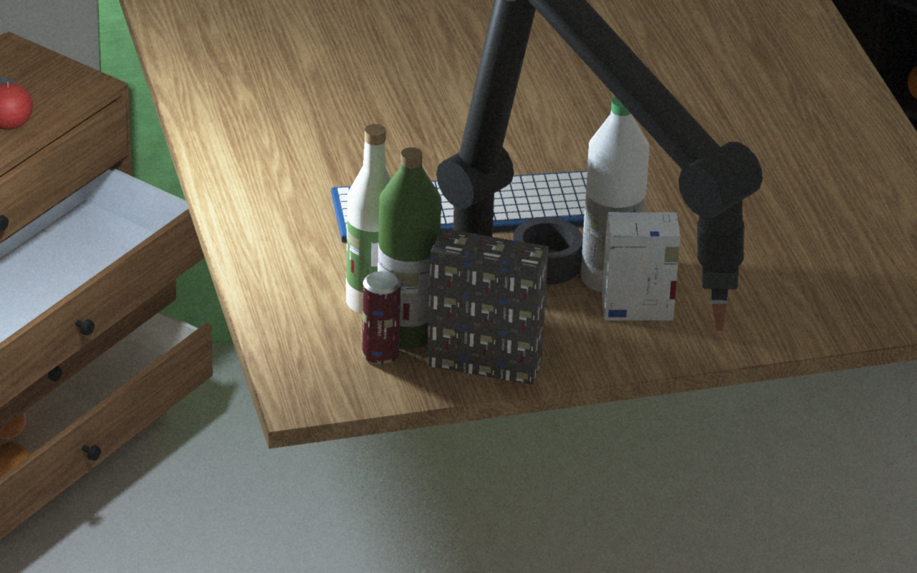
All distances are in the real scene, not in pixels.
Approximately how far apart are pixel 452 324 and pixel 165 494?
53.23 inches

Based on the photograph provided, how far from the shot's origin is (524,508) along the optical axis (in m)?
6.059

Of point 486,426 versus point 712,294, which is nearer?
point 712,294

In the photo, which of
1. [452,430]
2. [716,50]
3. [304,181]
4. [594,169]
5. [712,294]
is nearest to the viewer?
[712,294]

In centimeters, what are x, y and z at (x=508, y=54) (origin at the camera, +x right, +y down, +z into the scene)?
(6.9, -32.2, 475.4)

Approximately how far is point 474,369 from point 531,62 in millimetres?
838

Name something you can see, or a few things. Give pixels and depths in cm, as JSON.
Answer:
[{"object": "bottle", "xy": [612, 185], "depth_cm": 494.6}]

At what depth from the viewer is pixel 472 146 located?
488.1cm

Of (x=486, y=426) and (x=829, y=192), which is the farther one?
(x=486, y=426)

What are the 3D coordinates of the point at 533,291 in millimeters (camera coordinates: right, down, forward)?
(105, 7, 4780)

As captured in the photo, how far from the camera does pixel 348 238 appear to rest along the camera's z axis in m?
4.946

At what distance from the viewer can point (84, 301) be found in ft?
18.608

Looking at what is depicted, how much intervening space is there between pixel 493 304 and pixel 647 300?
28.6 centimetres

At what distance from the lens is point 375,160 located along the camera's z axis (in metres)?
4.863

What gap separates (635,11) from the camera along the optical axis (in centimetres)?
570.3

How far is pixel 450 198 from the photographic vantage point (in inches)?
194.74

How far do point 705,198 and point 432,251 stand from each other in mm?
452

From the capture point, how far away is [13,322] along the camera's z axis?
5.764m
